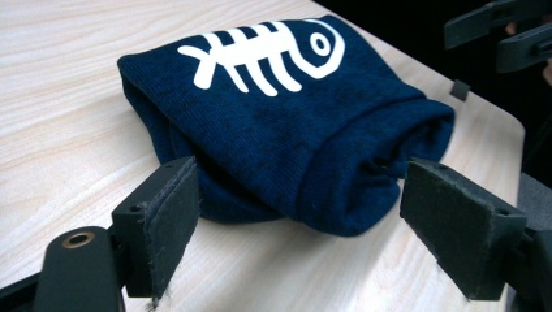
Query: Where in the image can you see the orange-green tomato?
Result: can't see any orange-green tomato
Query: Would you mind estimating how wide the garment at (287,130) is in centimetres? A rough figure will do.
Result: ~20 cm
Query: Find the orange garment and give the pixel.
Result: not found
